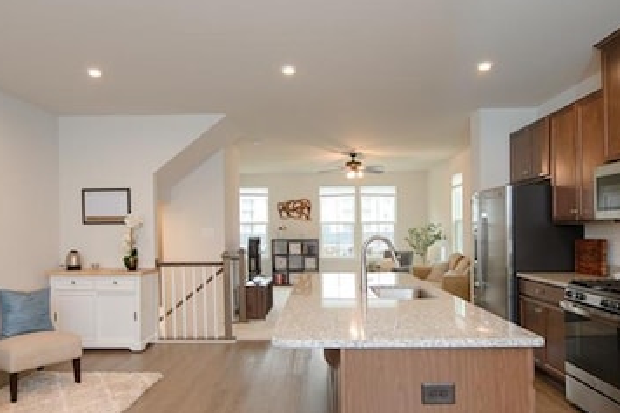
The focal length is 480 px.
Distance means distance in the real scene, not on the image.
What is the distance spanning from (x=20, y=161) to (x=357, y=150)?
4.96m

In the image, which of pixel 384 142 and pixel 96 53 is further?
pixel 384 142

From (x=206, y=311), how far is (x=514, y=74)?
4687 mm

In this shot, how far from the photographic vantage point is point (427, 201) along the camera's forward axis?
11.9 metres

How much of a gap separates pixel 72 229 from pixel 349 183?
25.4ft

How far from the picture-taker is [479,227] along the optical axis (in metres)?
5.15

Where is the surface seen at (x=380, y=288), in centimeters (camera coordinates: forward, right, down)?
(343, 49, 59)

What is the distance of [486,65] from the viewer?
4.10 m

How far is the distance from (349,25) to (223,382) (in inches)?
119

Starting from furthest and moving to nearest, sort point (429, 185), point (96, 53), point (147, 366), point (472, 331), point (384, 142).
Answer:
1. point (429, 185)
2. point (384, 142)
3. point (147, 366)
4. point (96, 53)
5. point (472, 331)

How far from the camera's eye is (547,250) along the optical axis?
451 centimetres

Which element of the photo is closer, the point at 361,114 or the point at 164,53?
the point at 164,53

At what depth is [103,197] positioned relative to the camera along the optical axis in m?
5.51

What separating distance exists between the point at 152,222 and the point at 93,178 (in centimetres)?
87

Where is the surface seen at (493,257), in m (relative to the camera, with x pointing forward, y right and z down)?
(4.76, 1.77, 0.50)

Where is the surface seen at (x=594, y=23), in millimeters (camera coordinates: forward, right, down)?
(3403, 1879, -1202)

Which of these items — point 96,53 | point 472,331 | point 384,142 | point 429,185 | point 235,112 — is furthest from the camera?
point 429,185

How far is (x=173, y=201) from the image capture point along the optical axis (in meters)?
6.89

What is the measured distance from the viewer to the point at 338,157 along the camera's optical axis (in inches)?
361

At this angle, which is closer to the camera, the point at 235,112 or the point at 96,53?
the point at 96,53

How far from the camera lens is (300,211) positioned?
12068 millimetres

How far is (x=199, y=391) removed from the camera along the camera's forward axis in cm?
383

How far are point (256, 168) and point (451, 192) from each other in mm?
4247
